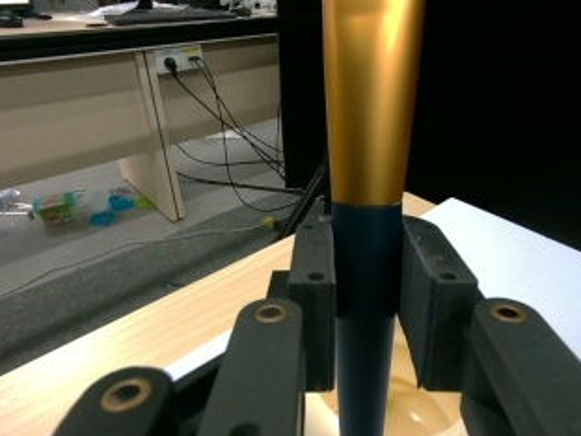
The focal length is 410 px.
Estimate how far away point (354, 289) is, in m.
0.094
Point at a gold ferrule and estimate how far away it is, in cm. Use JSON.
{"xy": [371, 25], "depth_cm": 7.7}
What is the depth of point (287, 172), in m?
1.753
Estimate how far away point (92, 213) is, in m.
1.815
